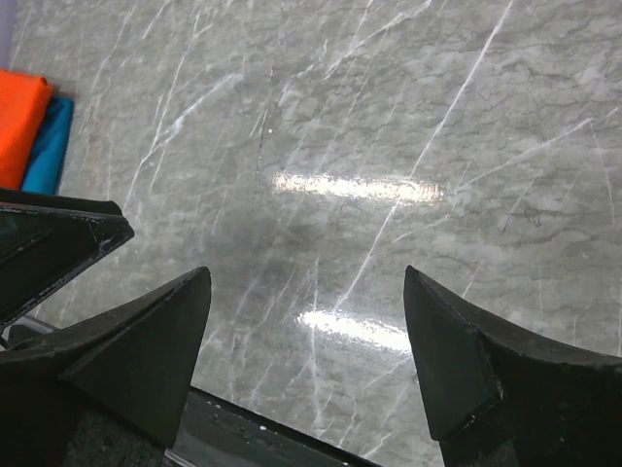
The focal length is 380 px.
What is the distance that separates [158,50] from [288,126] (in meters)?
0.21

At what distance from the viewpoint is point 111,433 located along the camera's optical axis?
0.08 meters

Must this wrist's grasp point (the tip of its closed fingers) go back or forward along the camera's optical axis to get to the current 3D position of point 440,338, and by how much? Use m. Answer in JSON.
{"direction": "back", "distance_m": 0.046}

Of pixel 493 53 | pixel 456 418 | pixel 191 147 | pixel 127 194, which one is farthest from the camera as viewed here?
pixel 127 194

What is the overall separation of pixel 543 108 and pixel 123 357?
0.28 m

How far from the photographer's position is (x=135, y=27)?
1.487ft

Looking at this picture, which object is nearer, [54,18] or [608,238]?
[608,238]

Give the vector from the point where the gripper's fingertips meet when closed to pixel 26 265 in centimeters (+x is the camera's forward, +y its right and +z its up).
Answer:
(2.4, -12.9, 0.3)

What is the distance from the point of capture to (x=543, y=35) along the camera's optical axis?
0.843ft

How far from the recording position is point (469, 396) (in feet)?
0.27

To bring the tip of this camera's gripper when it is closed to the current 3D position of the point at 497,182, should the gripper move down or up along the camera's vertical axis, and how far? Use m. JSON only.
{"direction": "up", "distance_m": 0.053}

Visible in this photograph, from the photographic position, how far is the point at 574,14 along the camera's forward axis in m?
0.25

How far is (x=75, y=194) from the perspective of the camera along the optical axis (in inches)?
19.02

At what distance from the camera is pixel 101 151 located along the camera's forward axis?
46.5 cm

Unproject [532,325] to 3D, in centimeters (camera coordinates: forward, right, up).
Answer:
(24.8, 14.0, -6.1)

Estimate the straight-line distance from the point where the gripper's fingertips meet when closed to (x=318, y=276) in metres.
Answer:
0.17

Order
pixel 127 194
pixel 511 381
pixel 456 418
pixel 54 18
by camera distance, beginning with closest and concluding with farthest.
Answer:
pixel 511 381 → pixel 456 418 → pixel 127 194 → pixel 54 18

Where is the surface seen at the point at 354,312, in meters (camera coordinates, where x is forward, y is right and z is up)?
(0.304, 0.028, -0.064)

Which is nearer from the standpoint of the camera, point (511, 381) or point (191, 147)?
point (511, 381)

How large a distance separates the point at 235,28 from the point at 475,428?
0.41 m

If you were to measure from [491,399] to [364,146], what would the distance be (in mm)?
258

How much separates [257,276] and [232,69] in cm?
20.7

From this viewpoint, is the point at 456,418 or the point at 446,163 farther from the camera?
the point at 446,163

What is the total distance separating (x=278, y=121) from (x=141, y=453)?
300 millimetres

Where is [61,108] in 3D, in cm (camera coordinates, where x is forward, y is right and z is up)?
(49.1, -33.4, 16.0)

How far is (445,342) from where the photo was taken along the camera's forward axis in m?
0.10

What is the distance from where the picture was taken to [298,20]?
0.35 meters
